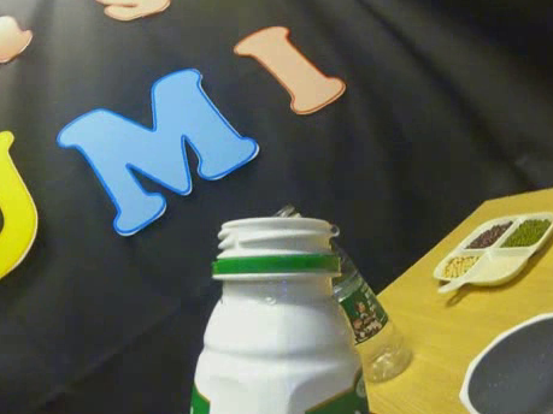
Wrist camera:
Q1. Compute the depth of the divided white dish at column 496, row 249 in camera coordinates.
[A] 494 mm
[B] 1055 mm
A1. A

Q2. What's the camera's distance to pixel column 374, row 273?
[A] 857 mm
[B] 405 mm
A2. A

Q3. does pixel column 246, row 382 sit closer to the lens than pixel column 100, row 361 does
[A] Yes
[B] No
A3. A

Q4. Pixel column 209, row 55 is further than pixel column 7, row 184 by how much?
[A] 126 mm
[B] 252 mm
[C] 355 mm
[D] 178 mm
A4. B

